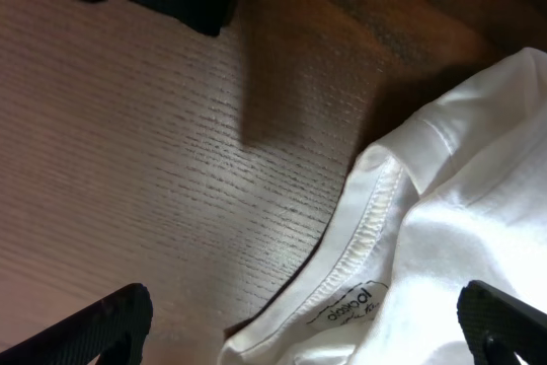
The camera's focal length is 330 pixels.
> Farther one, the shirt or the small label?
small label
